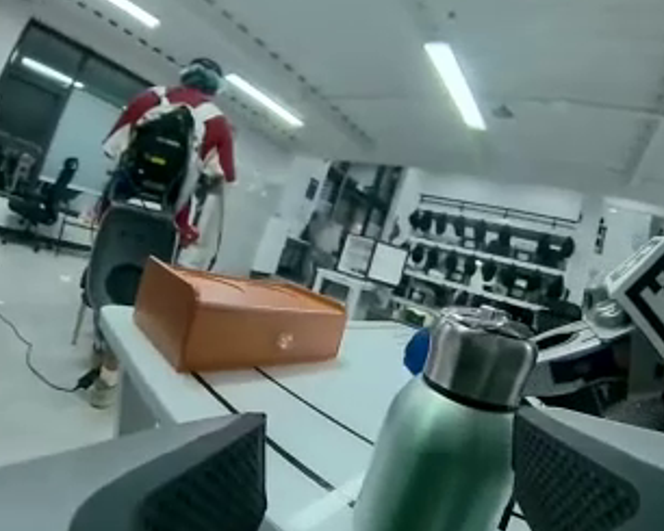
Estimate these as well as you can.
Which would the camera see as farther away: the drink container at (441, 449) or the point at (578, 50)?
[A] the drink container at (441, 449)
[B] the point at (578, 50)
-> B
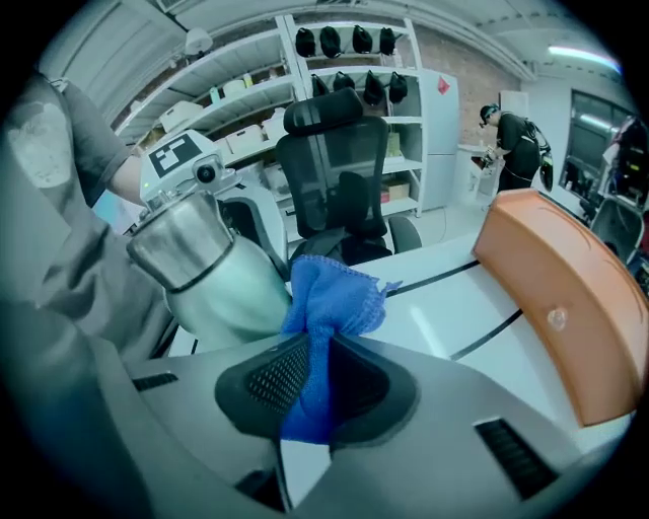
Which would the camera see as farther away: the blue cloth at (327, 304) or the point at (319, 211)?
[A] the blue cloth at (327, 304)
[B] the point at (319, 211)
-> B
